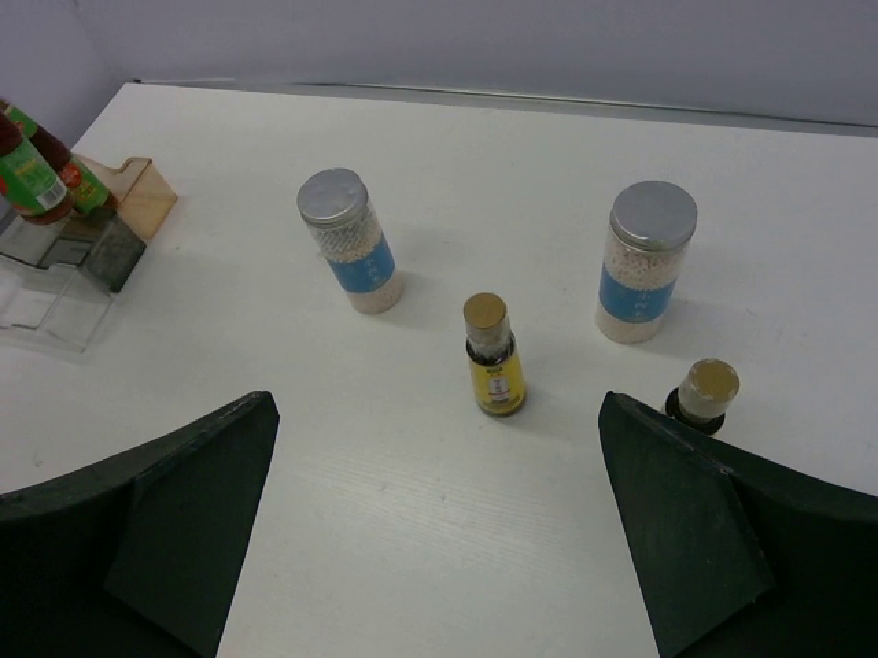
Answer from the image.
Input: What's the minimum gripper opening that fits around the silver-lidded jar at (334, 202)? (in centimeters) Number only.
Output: 5.5
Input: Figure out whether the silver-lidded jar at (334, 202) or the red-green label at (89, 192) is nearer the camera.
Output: silver-lidded jar
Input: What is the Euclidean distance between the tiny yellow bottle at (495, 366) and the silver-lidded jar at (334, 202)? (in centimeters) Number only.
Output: 18.5
